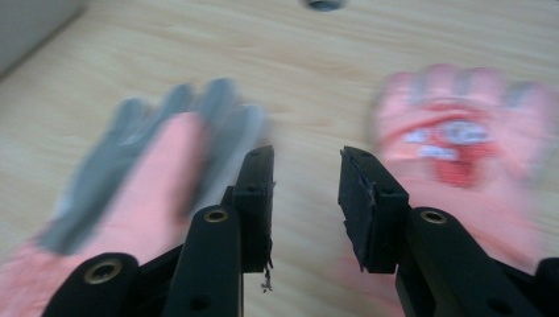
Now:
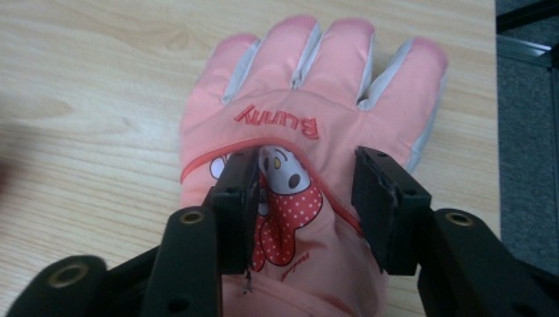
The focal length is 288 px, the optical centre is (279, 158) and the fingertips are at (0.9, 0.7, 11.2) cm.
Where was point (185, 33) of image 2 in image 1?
[356, 70]
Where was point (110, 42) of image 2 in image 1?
[307, 73]
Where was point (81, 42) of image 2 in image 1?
[290, 72]
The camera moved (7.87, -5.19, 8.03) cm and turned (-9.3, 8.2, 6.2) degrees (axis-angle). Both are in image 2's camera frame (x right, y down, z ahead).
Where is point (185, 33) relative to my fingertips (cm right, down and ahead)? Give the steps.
Same point in image 1: (356, 70)
Lens distortion: small
Without the rotation = (356, 70) rotated by (9.3, -8.2, -6.2) degrees = (304, 13)
Disparity in x = 304 − 185 = 119 px
Pixels from centre = 304 − 279 = 25 px
Depth = (focal length × move right − pixels from centre × move ahead) / disparity = (288 × 7.87 − 25 × 8.03) / 119 = (2266.56 − 200.75) / 119 = 2065.81 / 119 = 17.4 cm
Right of the camera = (x − centre x) × depth / focal length = (185 − 279) × 17.4 / 288 = -5.7 cm
Down from the camera = (y − centre y) × depth / focal length = (33 − 158) × 17.4 / 288 = -7.6 cm
From the fingertips = (right, down, depth) − fingertips = (-5.7, -7.6, 17.4) − (0.9, 0.7, 11.2) = (-6.6, -8.3, 6.2) cm
Between the fingers? no
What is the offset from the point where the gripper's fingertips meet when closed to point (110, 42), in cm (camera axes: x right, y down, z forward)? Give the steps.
Same point in image 1: (307, 73)
Lens distortion: small
Without the rotation = (307, 73) rotated by (9.3, -8.2, -6.2) degrees = (254, 19)
Disparity in x = 254 − 110 = 144 px
Pixels from centre = 254 − 279 = -25 px
Depth = (focal length × move right − pixels from centre × move ahead) / disparity = (288 × 7.87 − (-25) × 8.03) / 144 = (2266.56 − (-200.75)) / 144 = 2467.31 / 144 = 17.1 cm
Right of the camera = (x − centre x) × depth / focal length = (110 − 279) × 17.1 / 288 = -10.0 cm
Down from the camera = (y − centre y) × depth / focal length = (42 − 158) × 17.1 / 288 = -6.9 cm
From the fingertips = (right, down, depth) − fingertips = (-10.0, -6.9, 17.1) − (0.9, 0.7, 11.2) = (-10.9, -7.6, 5.9) cm
Between the fingers? no
